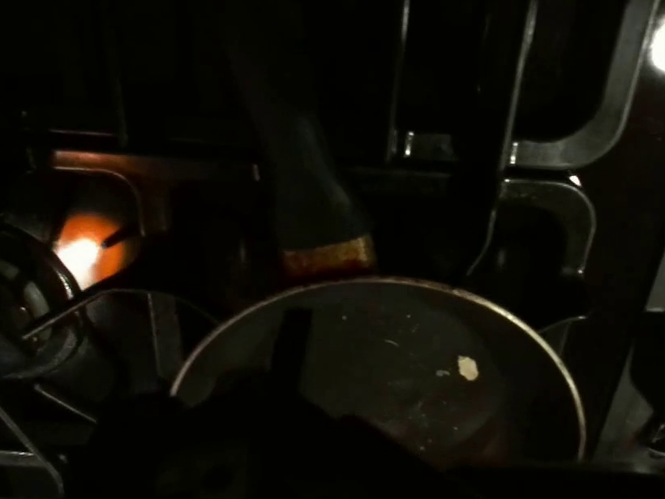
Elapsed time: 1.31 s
Q1. What's the camera's distance to the pan at (404, 347) (mm)? Reply in plain English.
A1. Its depth is about 299 mm.

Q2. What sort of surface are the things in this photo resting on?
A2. They are on a dark stove top with metal grates.

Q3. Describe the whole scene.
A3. A round, dark frying pan with a dark handle sits on a stove top, with a small pale scrap and some specks inside it. Metal grates surround it, and a bright orange glow shows at the left. A dark shape in the foreground hides the near part of the pan.

Q4. Estimate the real-world distance between the spot at pixel (295, 180) and the pan at (404, 347). Measure in mm. Reply in plain English.
A4. Estimated: 119 mm.

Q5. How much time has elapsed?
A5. 1.31 s

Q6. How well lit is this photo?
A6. Very dimly, with a few bright spots

